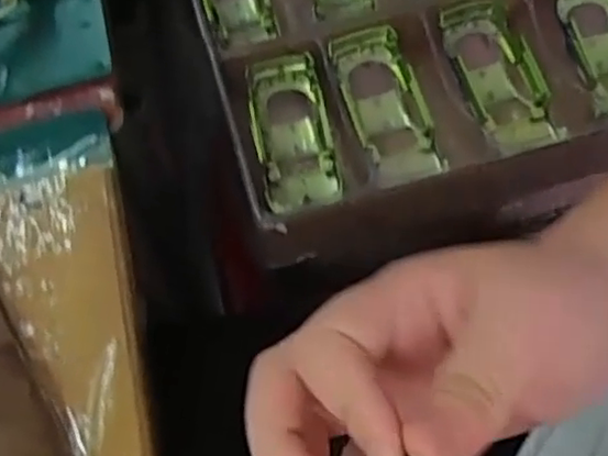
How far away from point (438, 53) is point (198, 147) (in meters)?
0.583

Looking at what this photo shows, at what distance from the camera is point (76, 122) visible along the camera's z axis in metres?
0.367

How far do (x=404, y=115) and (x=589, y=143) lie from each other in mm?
130

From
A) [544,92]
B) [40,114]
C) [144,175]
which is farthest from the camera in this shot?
[144,175]

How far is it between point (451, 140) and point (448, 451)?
1.192 feet

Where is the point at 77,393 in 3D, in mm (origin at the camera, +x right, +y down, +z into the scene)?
(-89, 65, 290)

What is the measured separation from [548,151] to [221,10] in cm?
29.7

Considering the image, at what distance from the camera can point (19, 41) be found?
41.6 centimetres

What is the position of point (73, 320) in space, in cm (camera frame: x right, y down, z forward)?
(-9.9, 3.9, 31.1)

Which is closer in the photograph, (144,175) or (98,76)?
(98,76)

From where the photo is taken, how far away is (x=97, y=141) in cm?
36.4

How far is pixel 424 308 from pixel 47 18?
0.304 metres

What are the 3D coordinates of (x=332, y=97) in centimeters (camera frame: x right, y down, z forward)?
(2.1, -9.7, 52.4)

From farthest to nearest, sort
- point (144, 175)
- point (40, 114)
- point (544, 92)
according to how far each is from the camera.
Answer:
1. point (144, 175)
2. point (544, 92)
3. point (40, 114)

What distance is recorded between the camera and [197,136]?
1043mm

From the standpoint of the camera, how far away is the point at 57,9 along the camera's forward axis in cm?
41.6

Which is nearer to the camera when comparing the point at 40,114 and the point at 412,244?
the point at 40,114

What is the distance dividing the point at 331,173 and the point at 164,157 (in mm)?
594

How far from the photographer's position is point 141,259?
1.077 metres

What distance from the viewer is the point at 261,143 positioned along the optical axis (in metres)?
0.505

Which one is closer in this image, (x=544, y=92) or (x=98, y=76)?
(x=98, y=76)

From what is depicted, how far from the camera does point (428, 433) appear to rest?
20.1 centimetres

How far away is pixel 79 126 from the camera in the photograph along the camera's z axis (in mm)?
366
